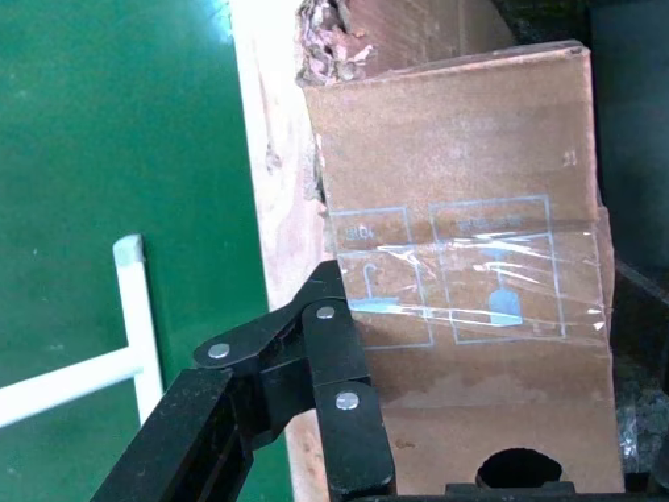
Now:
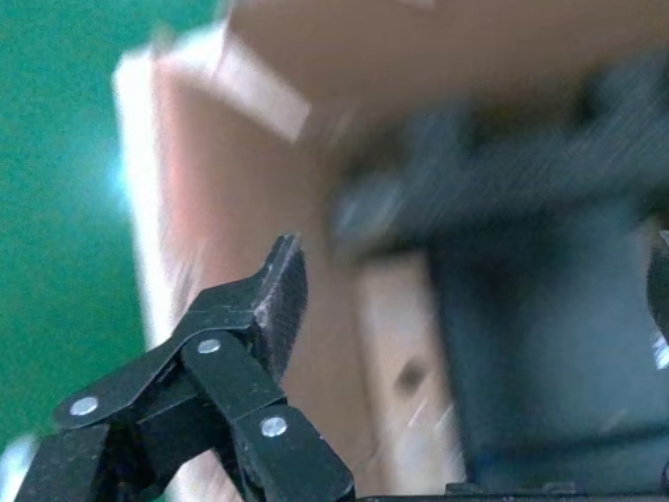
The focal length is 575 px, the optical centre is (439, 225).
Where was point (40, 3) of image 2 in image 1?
out of view
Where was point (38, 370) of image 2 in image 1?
[185, 111]
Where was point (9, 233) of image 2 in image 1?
out of view
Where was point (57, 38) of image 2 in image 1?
out of view
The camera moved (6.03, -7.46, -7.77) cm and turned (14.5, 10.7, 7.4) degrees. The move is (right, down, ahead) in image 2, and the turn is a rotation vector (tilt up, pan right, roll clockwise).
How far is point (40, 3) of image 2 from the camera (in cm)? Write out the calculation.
Match in image 1: out of view, so can't triangulate
Estimated depth ≈ 52.2 cm
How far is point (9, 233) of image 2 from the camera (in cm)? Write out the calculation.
Match in image 1: out of view, so can't triangulate
Estimated depth ≈ 51.1 cm
